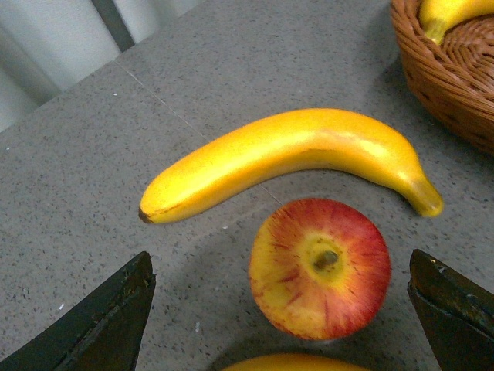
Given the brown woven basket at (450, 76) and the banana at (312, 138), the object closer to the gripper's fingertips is the banana.
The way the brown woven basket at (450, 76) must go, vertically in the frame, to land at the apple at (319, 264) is down.
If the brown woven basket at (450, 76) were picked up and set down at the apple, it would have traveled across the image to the left.
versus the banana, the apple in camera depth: closer
